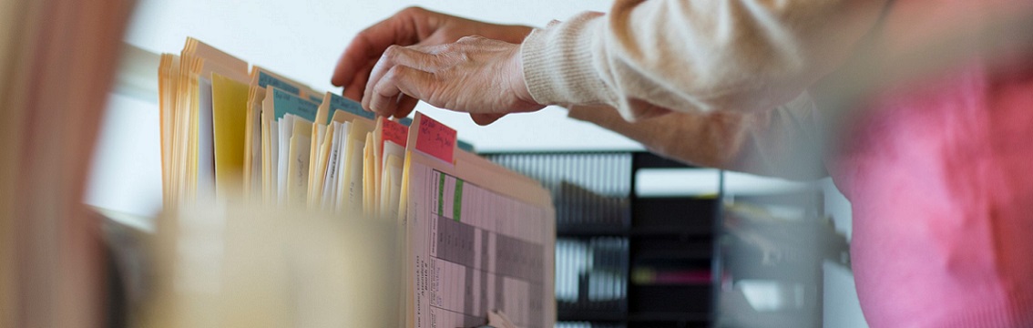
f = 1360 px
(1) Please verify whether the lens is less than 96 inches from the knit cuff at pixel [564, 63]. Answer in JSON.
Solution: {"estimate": true}
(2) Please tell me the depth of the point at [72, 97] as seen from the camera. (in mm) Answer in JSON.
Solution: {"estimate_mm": 874}
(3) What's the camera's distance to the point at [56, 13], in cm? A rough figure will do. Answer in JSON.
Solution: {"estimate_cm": 87}
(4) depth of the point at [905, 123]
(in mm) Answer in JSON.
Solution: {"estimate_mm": 1086}
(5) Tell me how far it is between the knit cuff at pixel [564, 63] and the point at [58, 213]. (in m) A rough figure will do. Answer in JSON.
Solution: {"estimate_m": 0.45}
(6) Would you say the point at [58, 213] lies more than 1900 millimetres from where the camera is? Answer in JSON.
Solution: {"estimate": false}
